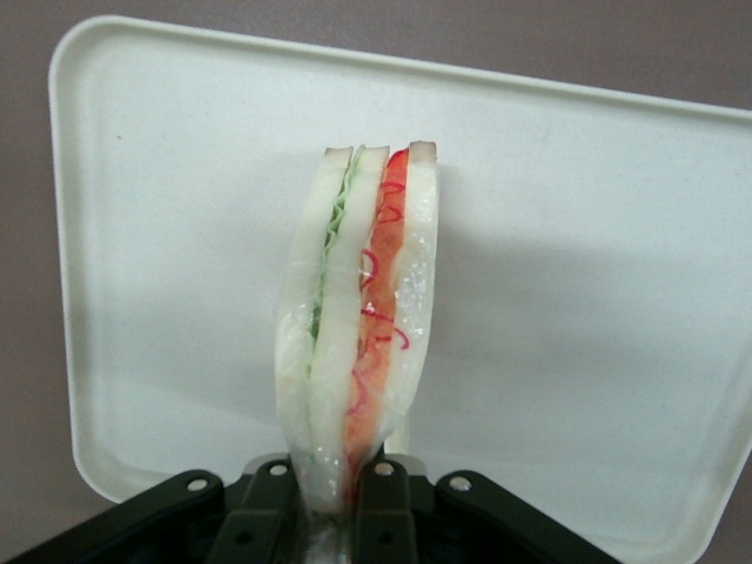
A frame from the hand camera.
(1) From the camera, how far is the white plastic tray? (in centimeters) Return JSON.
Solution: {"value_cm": 24.5}
